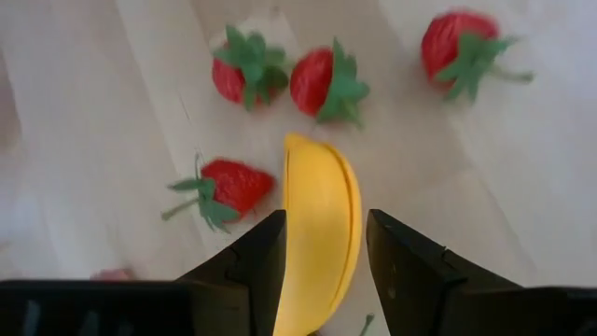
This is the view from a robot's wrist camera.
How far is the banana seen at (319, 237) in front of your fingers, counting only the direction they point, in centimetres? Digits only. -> 1.0
